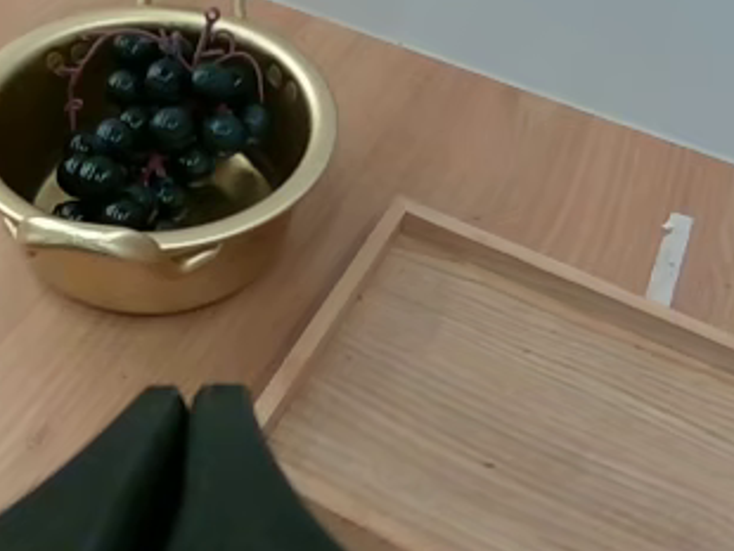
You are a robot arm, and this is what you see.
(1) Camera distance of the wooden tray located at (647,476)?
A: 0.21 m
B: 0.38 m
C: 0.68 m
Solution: B: 0.38 m
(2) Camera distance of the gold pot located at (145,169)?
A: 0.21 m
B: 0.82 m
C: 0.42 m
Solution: C: 0.42 m
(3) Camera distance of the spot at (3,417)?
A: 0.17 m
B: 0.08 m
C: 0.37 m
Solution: C: 0.37 m
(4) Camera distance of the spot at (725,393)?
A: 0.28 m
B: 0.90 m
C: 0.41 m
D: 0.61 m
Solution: C: 0.41 m
